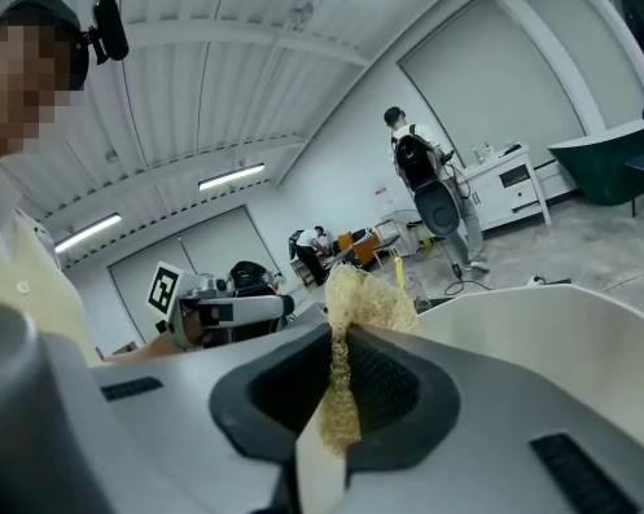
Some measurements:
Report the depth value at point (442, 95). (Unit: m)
1.71 m.
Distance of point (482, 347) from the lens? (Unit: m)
0.18 m.
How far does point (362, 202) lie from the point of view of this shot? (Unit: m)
3.41 m.
